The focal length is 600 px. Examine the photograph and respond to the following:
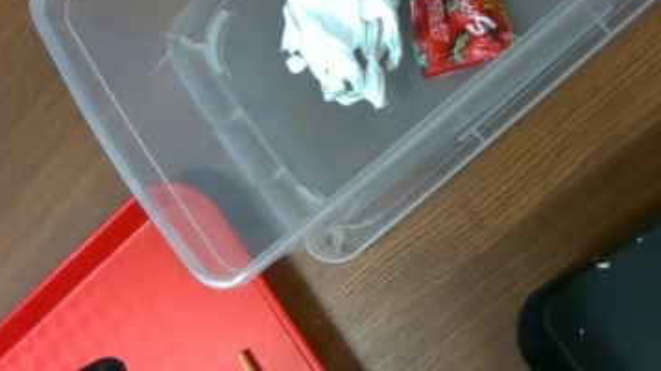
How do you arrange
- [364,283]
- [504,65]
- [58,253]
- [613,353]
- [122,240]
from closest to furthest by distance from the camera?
[504,65] → [613,353] → [364,283] → [122,240] → [58,253]

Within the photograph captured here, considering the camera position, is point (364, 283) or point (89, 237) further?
point (89, 237)

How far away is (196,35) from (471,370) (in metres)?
0.26

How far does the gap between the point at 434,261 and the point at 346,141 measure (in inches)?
3.35

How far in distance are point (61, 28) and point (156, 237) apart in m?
0.15

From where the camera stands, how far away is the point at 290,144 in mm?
364

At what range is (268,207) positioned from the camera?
0.36m

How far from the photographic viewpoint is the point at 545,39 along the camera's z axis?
0.21m

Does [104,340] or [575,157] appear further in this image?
[104,340]

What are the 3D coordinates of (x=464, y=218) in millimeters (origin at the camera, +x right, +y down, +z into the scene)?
(74, 18, 322)

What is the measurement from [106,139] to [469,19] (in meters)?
0.18

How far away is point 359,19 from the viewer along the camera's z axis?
1.041 ft

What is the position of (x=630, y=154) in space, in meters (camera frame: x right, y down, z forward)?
(0.151, -0.016, 0.284)

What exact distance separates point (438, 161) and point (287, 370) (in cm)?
15.6

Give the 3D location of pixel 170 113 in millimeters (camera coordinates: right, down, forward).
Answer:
(-85, -40, 342)

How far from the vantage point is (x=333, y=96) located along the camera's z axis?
0.34 m

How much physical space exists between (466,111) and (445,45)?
7.5cm

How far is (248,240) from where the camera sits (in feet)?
1.19

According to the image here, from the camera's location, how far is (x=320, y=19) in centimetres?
32.2

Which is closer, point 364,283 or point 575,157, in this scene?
point 575,157

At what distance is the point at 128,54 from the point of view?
0.34 meters

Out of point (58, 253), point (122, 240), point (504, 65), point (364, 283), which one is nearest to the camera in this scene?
point (504, 65)

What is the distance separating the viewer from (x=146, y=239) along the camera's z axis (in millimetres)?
411
